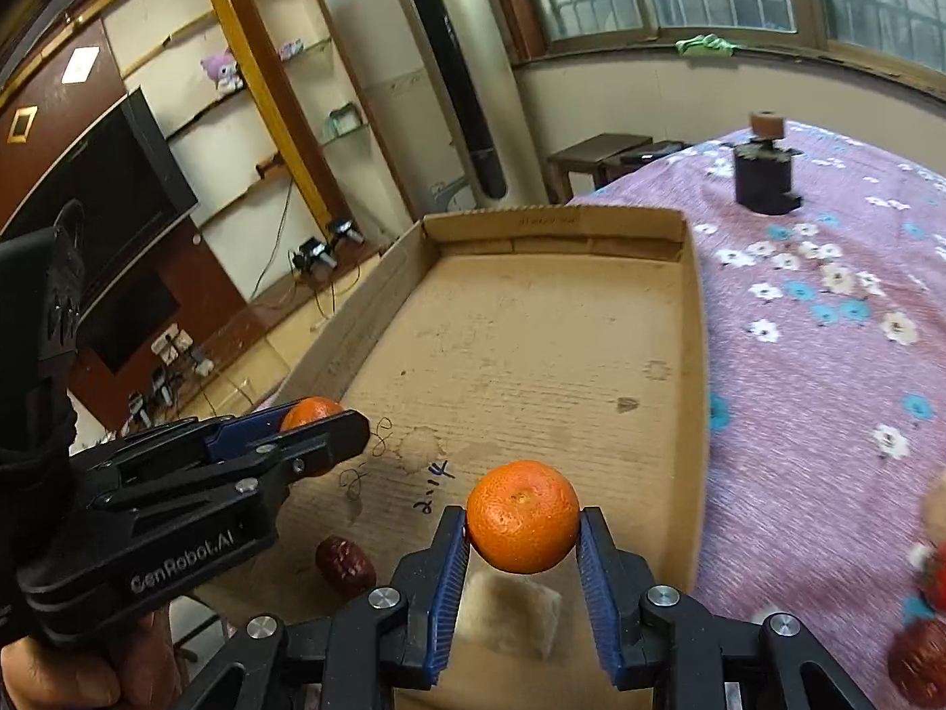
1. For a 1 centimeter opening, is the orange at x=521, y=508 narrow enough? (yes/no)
No
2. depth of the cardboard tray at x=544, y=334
About 24.1 centimeters
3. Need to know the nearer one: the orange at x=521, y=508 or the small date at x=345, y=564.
The orange
